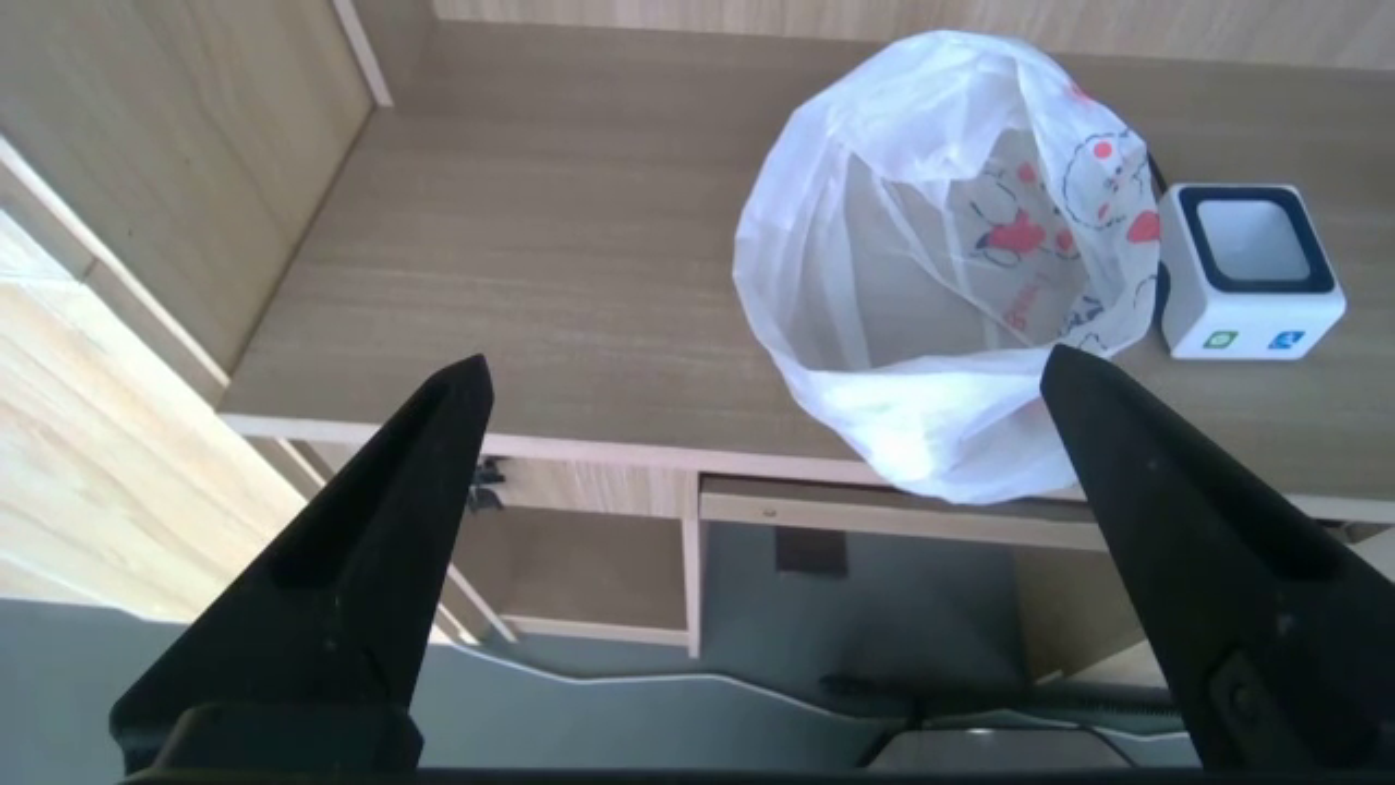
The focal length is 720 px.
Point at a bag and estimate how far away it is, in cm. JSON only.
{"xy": [949, 251], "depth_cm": 54.3}
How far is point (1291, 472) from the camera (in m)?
0.448
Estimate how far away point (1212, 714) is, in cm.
8.6
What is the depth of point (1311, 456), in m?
0.454
